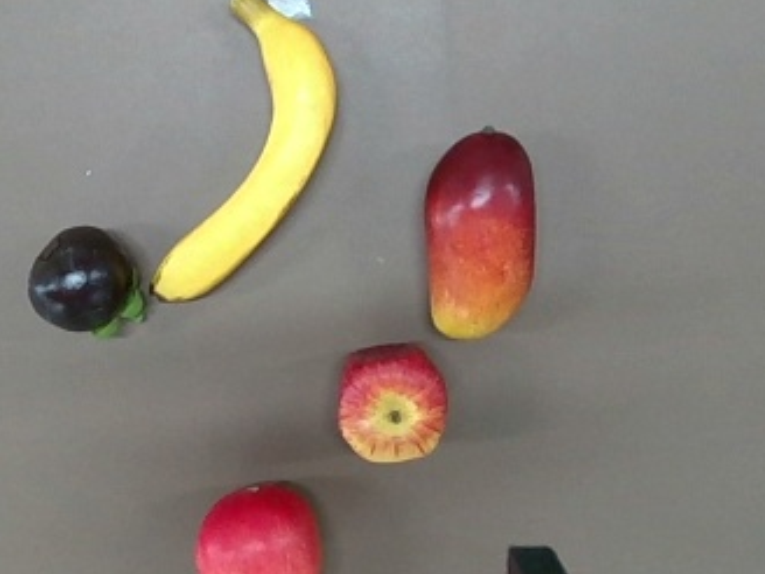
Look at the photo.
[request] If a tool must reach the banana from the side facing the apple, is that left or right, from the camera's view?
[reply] right
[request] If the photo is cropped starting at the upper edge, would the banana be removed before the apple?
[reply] yes
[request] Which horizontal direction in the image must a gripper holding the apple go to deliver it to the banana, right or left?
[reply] left
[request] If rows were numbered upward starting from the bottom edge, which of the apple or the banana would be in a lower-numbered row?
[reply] the apple
